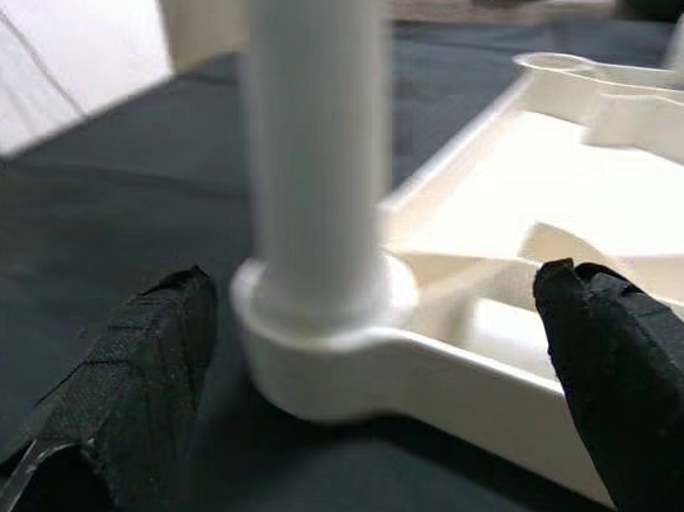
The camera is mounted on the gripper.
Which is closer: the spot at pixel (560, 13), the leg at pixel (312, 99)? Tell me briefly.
The leg at pixel (312, 99).

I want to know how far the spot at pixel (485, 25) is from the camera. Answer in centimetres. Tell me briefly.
68.7 cm from the camera.

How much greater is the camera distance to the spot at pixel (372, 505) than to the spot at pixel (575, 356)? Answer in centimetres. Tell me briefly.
Close to 5.2 cm.

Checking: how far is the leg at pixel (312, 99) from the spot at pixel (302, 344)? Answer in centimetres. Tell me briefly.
Close to 7.0 cm.

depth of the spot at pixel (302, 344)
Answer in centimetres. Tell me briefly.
15.1 cm, roughly.

